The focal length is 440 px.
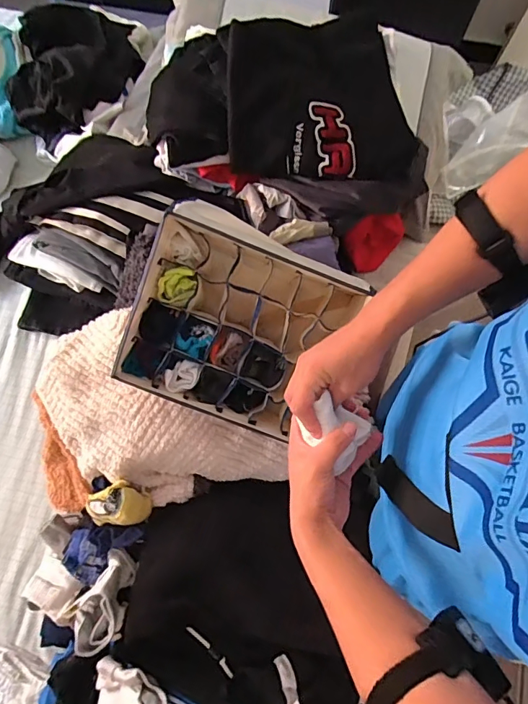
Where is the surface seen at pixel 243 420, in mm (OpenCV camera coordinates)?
(-30, 100, 649)

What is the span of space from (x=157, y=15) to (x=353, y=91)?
1.696m

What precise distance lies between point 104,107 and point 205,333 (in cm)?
72.5

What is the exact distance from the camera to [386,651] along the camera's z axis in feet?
1.162

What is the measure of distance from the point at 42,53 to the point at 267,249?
884mm

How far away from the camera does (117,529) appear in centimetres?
73.8

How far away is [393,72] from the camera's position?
85.9 cm

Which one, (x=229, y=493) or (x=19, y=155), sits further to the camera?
(x=19, y=155)

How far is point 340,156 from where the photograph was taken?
80.8 cm

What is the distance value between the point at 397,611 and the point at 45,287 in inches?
35.66

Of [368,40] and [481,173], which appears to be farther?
[481,173]

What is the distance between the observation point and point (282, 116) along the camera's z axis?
2.575 ft

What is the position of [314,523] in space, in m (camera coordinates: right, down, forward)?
(0.050, 0.172, 0.449)

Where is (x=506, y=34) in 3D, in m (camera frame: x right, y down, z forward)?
(0.930, -1.221, 1.683)

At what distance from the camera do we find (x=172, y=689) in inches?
27.24

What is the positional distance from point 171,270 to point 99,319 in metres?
0.208

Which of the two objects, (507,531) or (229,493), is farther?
(229,493)

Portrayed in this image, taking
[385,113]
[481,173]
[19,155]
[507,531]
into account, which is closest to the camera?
[507,531]

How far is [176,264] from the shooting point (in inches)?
24.79

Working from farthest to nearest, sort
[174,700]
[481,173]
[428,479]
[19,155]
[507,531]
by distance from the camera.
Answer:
[481,173]
[19,155]
[174,700]
[428,479]
[507,531]

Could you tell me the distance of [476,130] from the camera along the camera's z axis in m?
1.449

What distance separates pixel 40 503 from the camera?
905mm

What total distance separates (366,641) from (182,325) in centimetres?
44.2
